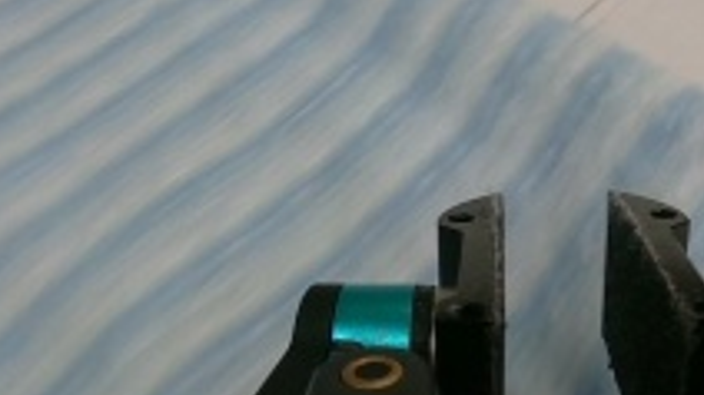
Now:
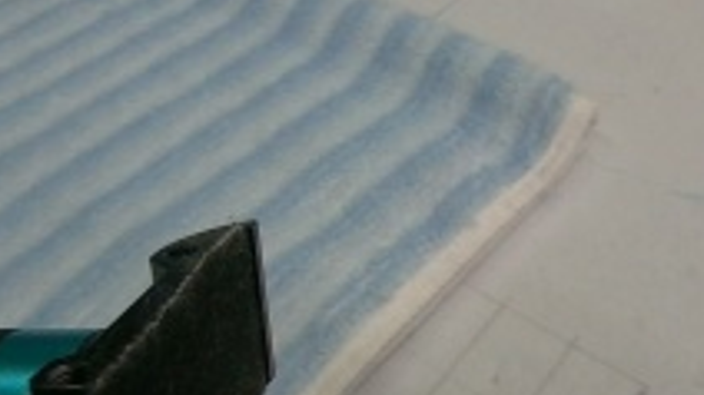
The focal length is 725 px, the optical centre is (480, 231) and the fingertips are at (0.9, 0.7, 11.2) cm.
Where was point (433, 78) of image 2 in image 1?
[582, 105]
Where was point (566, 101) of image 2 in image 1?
out of view
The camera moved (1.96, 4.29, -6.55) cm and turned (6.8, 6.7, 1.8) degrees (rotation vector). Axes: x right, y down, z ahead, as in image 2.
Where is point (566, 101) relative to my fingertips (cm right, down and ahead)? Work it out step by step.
In image 1: out of view, so can't triangulate
Depth by eye ≈ 22.2 cm
Right of the camera = (x - centre x) · depth / focal length = (566 - 480) · 22.2 / 725 = 2.6 cm
Down from the camera = (y - centre y) · depth / focal length = (101 - 231) · 22.2 / 725 = -4.0 cm
From the fingertips = (right, down, depth) - fingertips = (2.6, -4.0, 22.2) - (0.9, 0.7, 11.2) = (1.7, -4.7, 11.0) cm
Between the fingers? no
